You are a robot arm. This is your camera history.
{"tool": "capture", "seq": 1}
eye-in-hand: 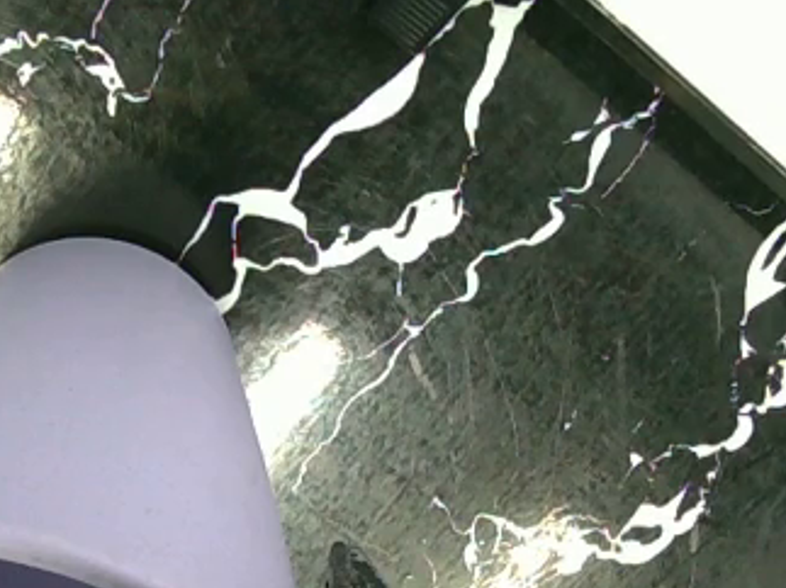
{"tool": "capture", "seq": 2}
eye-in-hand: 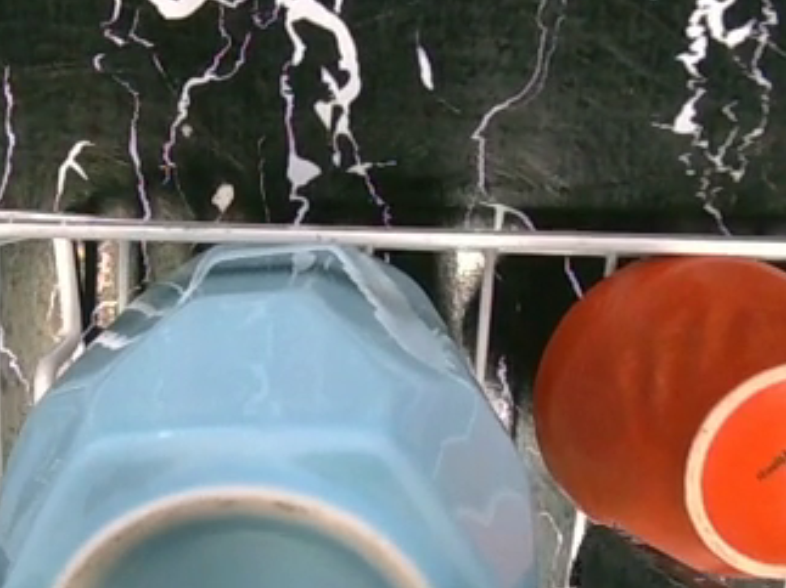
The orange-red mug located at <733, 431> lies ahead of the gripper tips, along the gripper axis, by 0.018m.
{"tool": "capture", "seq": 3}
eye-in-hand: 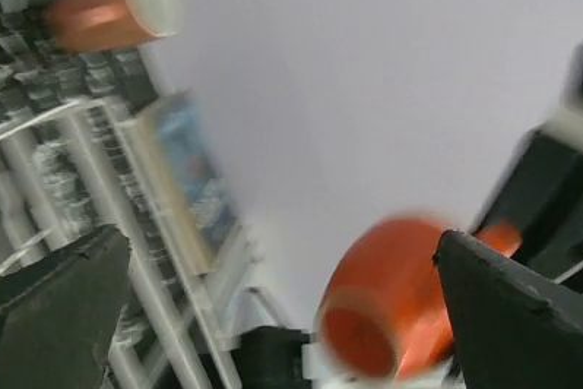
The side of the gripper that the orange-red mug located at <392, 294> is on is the right.
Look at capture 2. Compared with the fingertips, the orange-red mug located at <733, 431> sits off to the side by 0.069m to the right.
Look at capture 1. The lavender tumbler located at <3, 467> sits 0.066m from the gripper's fingertips.
